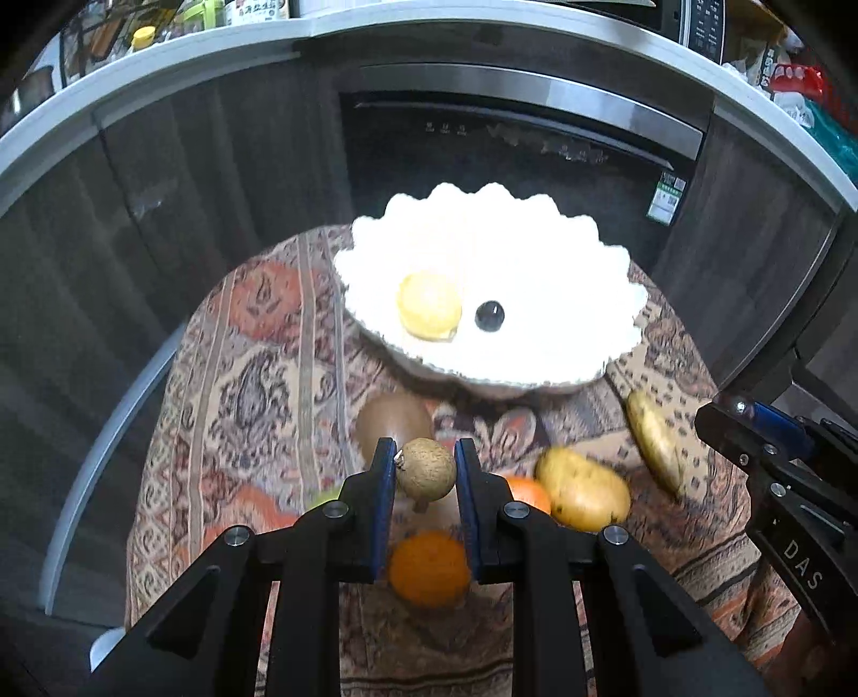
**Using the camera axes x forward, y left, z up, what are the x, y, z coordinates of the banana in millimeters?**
(212, -184, -63)

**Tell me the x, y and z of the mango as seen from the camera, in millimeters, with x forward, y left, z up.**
(183, -102, -86)

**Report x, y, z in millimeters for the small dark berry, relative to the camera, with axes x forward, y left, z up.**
(287, -58, 42)

